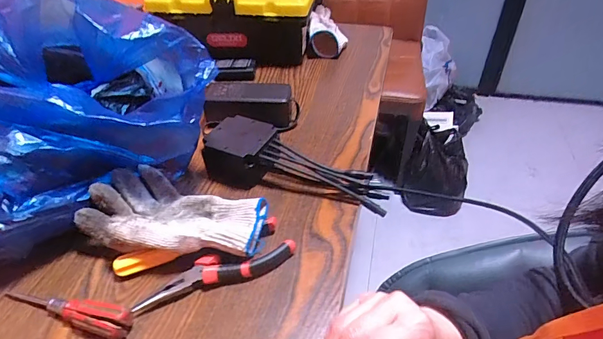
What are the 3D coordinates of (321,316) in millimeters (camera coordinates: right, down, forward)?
(18, 134, 348)

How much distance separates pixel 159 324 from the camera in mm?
349

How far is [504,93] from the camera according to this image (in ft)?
5.451

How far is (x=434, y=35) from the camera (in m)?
1.362

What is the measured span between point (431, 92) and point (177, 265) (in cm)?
136.3

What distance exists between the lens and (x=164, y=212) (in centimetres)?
42.5

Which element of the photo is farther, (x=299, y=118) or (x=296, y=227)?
(x=299, y=118)

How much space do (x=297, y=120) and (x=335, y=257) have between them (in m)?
0.246

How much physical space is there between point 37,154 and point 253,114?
277 millimetres

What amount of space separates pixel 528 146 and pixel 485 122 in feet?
0.625

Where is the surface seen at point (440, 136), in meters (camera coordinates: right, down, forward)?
(0.448, -0.107, 1.226)

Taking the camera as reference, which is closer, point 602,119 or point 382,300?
point 382,300

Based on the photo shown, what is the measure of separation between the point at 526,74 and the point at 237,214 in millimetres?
1677

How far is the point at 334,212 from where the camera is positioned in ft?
1.451

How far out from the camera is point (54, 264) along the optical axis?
39.6 centimetres

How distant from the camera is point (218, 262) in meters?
0.383

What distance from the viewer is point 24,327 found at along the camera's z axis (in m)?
0.346

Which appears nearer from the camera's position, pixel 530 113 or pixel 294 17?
pixel 294 17

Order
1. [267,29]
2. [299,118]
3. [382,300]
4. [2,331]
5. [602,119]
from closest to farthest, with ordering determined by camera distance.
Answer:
[382,300]
[2,331]
[299,118]
[267,29]
[602,119]

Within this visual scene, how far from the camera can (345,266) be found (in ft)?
1.263

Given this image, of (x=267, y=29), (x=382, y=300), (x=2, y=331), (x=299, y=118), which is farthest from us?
(x=267, y=29)

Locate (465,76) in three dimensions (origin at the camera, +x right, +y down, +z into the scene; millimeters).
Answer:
(687, -390, 1597)

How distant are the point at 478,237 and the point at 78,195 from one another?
46.35 inches
